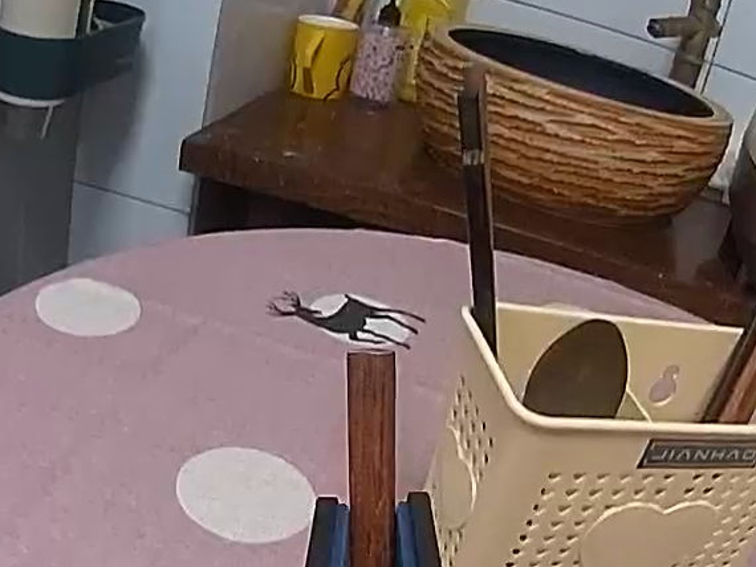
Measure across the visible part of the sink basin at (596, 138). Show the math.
Real size ≈ 33.9 cm
Edges: (418, 85), (713, 174)
Size in pixels = √((713 − 418)² + (174 − 85)²) = 308 px
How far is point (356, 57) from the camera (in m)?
1.08
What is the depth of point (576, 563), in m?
0.28
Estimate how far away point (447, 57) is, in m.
0.84
